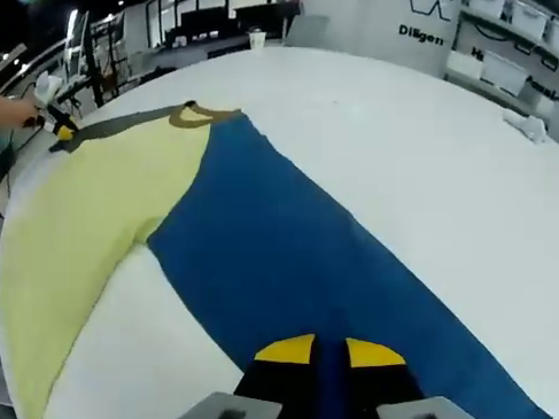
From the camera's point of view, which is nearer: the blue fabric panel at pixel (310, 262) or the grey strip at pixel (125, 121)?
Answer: It's the blue fabric panel.
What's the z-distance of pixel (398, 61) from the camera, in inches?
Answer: Roughly 74.5 in from the viewpoint.
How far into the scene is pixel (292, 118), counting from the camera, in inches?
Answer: About 12.2 in.
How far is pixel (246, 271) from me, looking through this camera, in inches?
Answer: Approximately 5.8 in.
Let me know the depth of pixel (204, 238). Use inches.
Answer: Estimated at 6.5 in.
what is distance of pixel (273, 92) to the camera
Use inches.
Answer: I'd estimate 15.8 in.
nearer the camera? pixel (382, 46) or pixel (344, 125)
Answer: Pixel (344, 125) is closer.
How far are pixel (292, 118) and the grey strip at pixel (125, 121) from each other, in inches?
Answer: They're about 13.4 in apart.
